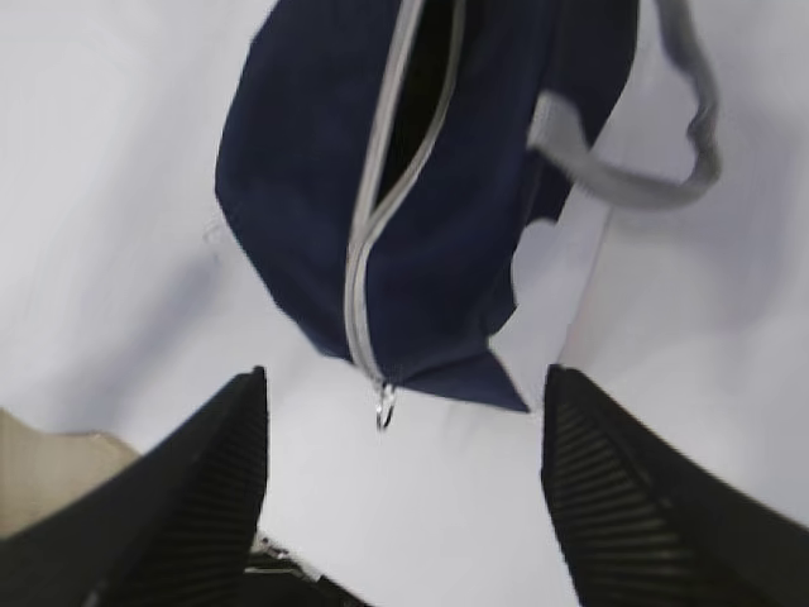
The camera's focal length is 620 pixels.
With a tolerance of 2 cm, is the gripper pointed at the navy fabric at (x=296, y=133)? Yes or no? No.
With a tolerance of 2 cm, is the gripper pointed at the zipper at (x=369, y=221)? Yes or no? Yes.
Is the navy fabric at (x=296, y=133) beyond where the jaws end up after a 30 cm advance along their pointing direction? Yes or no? No.
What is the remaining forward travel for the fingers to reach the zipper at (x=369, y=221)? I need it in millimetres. Approximately 117 mm.
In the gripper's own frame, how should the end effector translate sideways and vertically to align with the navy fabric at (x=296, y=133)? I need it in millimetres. Left by 35 mm; up by 29 mm.
